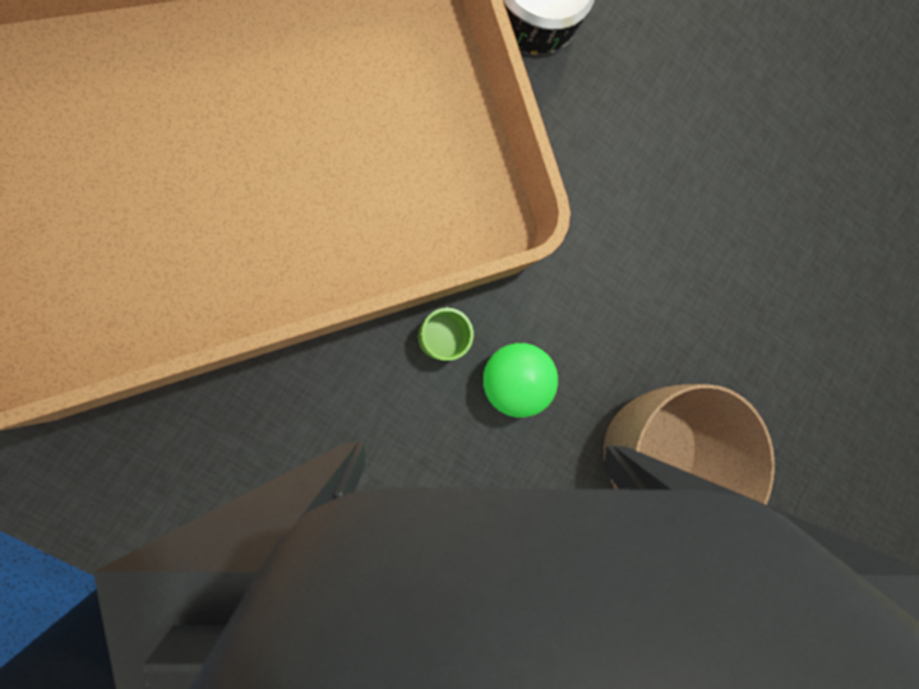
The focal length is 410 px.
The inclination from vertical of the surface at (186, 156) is 90°.
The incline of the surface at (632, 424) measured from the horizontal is 85°.
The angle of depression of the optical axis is 78°.
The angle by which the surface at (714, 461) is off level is 70°.
